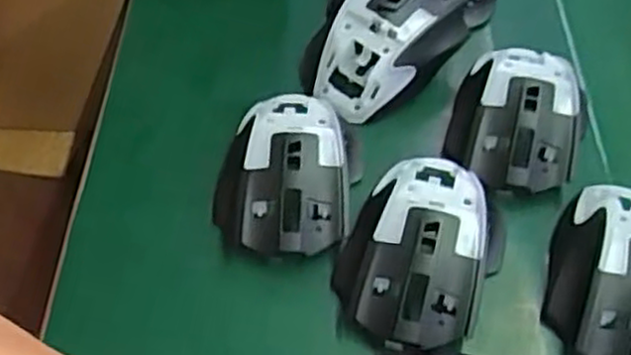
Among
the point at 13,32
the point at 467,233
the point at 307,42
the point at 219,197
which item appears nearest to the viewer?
the point at 467,233

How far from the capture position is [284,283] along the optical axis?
1.259ft

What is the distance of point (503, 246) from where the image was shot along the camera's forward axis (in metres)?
0.39

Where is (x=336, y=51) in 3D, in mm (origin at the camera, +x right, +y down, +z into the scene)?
(12, -76, 444)

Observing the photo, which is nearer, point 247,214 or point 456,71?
point 247,214

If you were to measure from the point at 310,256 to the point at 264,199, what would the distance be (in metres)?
0.04

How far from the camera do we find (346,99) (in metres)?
0.44

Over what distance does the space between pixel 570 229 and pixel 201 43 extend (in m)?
0.27

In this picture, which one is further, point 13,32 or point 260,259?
point 13,32

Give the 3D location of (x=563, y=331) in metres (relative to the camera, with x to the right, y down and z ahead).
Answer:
(0.120, 0.075, 0.361)

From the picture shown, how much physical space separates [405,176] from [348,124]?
0.226 feet

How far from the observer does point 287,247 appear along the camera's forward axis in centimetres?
37.6

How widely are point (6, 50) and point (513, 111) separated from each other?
421mm

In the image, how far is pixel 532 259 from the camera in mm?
384

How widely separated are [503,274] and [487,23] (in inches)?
7.59

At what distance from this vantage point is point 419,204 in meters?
0.37

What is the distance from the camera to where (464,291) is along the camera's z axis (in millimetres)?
354

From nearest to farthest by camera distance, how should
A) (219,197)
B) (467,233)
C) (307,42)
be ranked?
(467,233), (219,197), (307,42)

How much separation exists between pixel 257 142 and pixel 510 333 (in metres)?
0.16

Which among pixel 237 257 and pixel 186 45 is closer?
pixel 237 257

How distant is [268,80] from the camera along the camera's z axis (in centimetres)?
47.1

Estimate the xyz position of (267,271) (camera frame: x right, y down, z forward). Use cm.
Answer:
(-2.5, 4.9, 38.8)

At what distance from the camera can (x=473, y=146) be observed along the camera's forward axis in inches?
16.47
